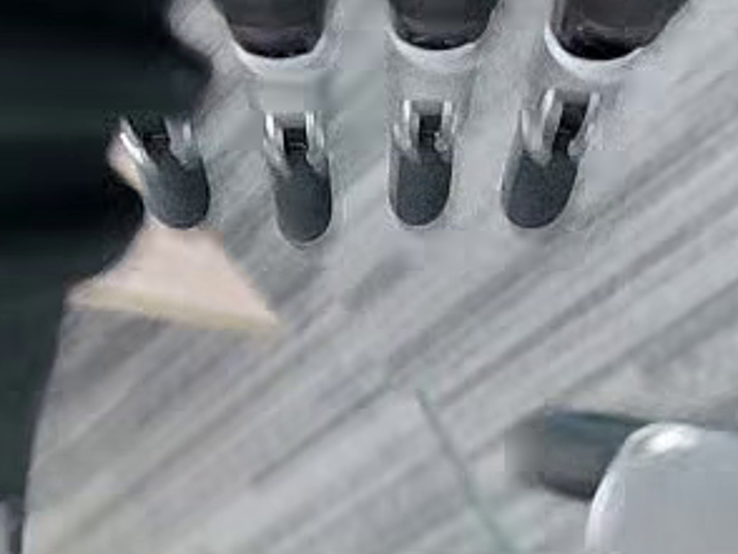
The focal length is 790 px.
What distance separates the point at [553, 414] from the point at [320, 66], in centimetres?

approximately 50.5 centimeters

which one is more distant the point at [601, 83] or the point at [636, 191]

the point at [636, 191]

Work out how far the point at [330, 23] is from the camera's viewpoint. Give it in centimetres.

approximately 12.5 centimeters

